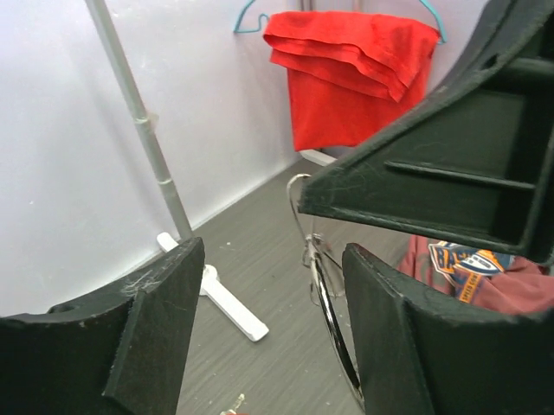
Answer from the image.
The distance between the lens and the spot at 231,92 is 0.78 m.
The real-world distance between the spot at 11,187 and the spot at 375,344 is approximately 0.66 m.
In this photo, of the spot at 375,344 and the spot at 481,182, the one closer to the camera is the spot at 375,344.
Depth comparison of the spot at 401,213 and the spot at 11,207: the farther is the spot at 11,207.
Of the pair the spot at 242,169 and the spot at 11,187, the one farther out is the spot at 242,169.
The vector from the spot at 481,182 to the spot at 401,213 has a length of 0.03 m.
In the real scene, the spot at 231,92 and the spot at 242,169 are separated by 0.20 m, point to point.
